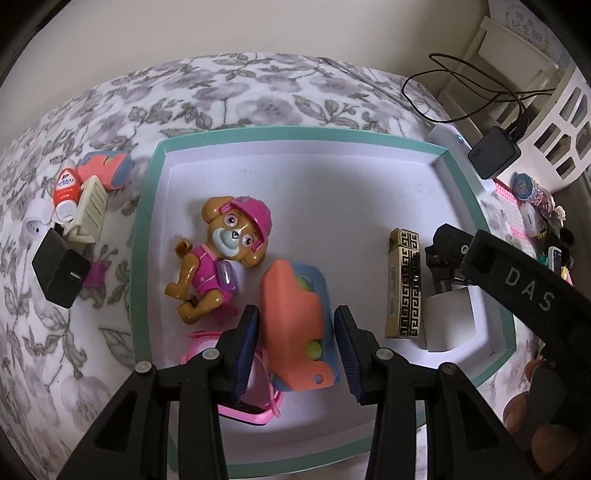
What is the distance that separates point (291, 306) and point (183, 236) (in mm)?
94

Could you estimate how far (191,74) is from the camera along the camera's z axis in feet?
0.81

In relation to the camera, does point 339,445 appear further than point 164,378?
Yes

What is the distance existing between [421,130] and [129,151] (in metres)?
0.36

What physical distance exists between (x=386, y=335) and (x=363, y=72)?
417mm

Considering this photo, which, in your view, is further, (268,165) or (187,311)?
(268,165)

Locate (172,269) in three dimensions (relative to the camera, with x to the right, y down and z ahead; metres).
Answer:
(-0.084, 0.019, 0.138)

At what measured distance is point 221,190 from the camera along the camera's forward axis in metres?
0.17

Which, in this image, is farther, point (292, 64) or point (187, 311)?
point (292, 64)

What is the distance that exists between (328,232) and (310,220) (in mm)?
16

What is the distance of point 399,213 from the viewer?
186 millimetres

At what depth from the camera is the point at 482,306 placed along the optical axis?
0.16 metres

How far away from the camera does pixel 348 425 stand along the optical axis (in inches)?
4.39

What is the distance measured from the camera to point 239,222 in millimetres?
124

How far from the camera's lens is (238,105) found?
21.9 centimetres

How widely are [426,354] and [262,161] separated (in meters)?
0.21

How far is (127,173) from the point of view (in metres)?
0.16

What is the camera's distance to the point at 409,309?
5.27 inches

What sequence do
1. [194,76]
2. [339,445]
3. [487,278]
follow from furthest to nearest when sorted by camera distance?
[194,76], [339,445], [487,278]

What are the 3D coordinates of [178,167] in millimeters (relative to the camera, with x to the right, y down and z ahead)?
(-100, -64, 172)

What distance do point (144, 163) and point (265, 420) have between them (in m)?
0.23

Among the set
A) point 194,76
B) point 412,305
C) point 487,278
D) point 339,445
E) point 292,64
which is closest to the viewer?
point 487,278

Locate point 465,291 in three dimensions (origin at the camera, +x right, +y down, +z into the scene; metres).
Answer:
(0.129, 0.037, 0.135)
